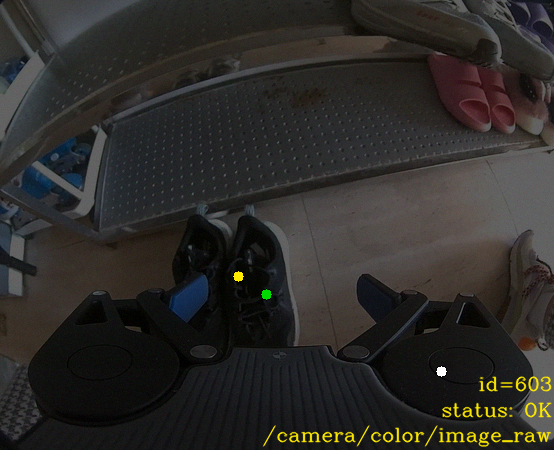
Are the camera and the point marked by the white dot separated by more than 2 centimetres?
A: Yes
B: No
A
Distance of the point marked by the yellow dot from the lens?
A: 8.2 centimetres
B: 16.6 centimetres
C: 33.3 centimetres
C
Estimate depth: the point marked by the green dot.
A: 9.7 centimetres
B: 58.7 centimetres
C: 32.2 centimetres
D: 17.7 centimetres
C
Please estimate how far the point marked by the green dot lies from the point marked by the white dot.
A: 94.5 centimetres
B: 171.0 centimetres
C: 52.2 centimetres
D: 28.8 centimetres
D
